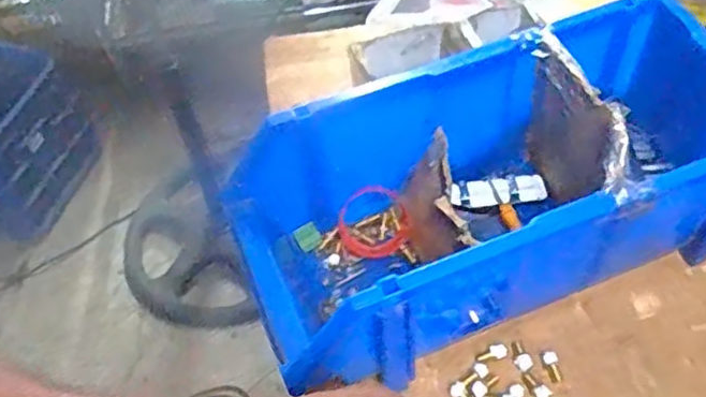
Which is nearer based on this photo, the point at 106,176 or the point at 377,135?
the point at 377,135

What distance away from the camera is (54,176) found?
1.84 m

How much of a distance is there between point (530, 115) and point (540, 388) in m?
0.27

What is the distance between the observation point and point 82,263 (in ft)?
5.31

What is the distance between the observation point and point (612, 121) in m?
0.54

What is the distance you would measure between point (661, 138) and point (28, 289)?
141.2cm

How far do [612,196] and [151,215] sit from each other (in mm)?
1364

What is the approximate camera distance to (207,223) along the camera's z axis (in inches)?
64.27

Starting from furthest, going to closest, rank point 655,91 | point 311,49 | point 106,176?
point 106,176 > point 311,49 > point 655,91

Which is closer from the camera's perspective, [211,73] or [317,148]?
[317,148]

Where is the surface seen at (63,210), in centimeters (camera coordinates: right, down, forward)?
(-76.8, 3.4, 187.4)

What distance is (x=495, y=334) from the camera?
2.064ft

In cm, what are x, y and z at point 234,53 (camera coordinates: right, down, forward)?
(-33.0, -40.6, 196.2)

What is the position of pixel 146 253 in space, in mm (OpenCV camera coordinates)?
(-482, 130, 1637)

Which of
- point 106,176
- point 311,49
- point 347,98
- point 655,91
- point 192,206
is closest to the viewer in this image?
point 347,98

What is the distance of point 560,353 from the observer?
61.7cm

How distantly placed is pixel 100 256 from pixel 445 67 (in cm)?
124.3

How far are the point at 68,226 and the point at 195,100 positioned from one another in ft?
1.57

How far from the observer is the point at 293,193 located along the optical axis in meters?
0.65

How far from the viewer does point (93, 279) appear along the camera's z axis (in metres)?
1.60

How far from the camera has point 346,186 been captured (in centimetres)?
66.8

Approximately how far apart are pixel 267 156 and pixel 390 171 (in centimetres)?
12.9

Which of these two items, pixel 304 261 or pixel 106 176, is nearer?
pixel 304 261
